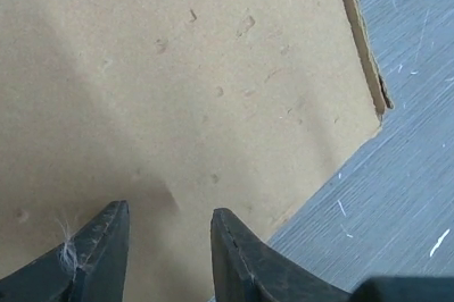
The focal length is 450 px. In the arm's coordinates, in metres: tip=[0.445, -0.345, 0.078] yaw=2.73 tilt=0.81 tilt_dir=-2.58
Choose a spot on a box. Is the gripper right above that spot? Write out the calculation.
Box: pixel (36, 53)
Spot straight below the gripper: (160, 206)
Gap right in the image ≈ -0.039 m
Gap up in the image ≈ 0.051 m
Image right, in the arm's axes = (cos(yaw), sin(yaw)) = (cos(2.73), sin(2.73)) = (-0.916, 0.400)
Image up, in the arm's axes = (-sin(yaw), cos(yaw)) = (-0.400, -0.916)
Move = gap right · image right + gap up · image up = -0.039 · (-0.916, 0.400) + 0.051 · (-0.400, -0.916) = (0.015, -0.062) m
Goal = tip + move = (0.445, -0.345) + (0.015, -0.062) = (0.460, -0.407) m
Distance to move = √(0.015² + (-0.062)²) = 0.064 m
Lined up (within 0.02 m)? 0.064 ≥ 0.02, so no
